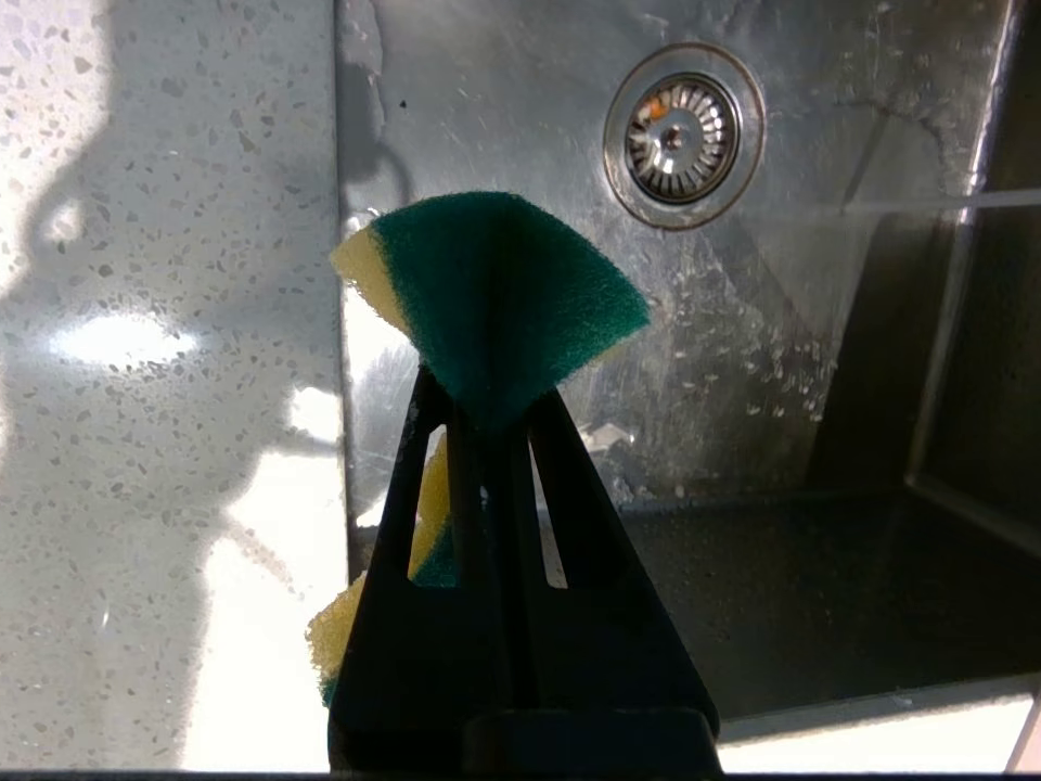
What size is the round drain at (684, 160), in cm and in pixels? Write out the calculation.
Physical size ≈ 11.8 cm
Endpoints: (684, 45), (684, 227)
Size in the image = 227 − 45 = 182 px
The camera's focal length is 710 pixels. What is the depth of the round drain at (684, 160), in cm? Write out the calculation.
Depth = focal length × physical size ÷ size in the image = 710 × 11.8 ÷ 182 = 46.0 cm
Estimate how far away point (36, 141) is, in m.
0.203
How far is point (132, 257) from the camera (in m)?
0.217
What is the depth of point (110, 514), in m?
0.237
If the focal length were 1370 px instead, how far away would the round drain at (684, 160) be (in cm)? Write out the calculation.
Depth = focal length × physical size ÷ size in the image = 1370 × 11.8 ÷ 182 = 88.8 cm
